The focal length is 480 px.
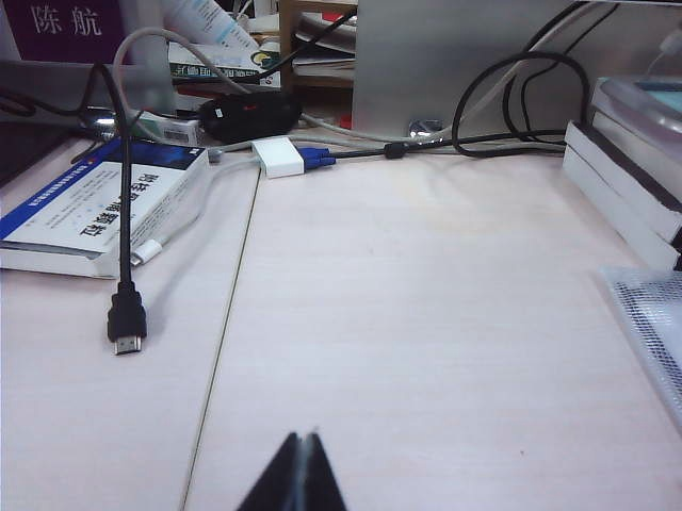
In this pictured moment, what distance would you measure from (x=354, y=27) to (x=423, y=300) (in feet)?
1.222

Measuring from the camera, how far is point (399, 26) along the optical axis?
49.6 centimetres

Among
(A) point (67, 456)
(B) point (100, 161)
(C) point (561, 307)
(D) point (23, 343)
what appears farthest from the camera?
(B) point (100, 161)

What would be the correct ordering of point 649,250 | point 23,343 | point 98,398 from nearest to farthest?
point 98,398
point 23,343
point 649,250

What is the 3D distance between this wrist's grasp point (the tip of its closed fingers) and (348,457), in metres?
0.154

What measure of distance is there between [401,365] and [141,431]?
0.468ft

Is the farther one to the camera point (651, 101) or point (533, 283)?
point (651, 101)

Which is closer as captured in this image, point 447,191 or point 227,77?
point 447,191

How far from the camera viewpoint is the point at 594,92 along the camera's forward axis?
1.689 feet

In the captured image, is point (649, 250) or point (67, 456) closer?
point (67, 456)

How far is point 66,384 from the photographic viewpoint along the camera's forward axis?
0.860 ft

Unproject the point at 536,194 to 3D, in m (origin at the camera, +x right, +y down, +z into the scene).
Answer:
(0.183, -0.062, 0.477)

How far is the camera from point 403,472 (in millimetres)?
231

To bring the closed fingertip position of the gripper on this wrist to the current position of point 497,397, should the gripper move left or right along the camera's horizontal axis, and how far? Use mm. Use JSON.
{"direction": "right", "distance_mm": 91}

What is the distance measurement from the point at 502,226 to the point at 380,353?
194 millimetres

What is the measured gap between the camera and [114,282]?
334 mm

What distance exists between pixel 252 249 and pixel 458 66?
312mm

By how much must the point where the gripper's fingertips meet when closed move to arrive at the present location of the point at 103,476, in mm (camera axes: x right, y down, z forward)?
(-103, 63, 127)

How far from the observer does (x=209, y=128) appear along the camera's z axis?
514 millimetres

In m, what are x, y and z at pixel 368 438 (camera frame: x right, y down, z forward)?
(0.009, 0.092, 0.245)

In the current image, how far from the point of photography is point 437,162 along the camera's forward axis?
0.528m

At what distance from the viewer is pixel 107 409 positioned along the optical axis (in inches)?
9.88

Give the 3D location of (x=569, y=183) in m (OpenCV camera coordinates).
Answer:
(0.225, -0.075, 0.499)

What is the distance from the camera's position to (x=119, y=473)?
224 millimetres

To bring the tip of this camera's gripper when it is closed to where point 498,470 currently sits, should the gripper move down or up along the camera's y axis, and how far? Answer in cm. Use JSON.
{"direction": "down", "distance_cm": 6.5}

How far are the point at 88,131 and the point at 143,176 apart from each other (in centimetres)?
15.7

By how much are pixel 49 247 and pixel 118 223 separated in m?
0.047
